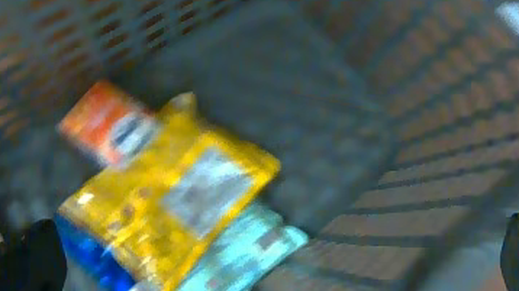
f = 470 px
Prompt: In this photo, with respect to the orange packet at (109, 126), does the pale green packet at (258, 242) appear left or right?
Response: right

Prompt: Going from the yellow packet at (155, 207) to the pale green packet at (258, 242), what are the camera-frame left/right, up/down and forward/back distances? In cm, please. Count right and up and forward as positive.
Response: 9, -3, -1

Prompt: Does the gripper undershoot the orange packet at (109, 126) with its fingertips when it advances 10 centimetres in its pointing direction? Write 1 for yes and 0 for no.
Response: 1

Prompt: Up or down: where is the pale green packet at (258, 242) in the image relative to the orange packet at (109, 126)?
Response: down

